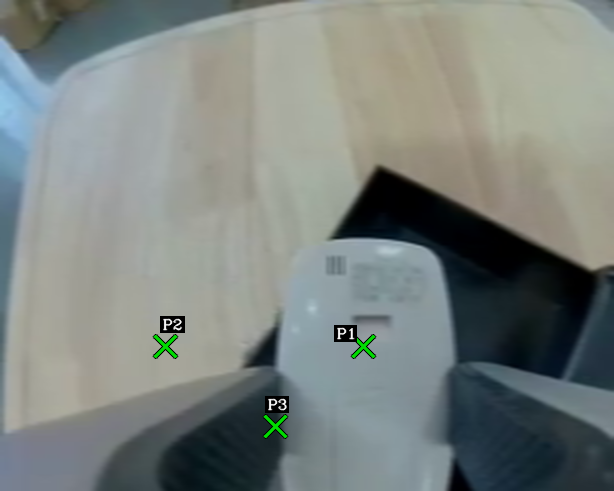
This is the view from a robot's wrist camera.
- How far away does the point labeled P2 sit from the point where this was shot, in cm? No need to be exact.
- 20 centimetres
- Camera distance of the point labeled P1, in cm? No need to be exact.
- 11 centimetres
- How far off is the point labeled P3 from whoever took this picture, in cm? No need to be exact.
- 11 centimetres
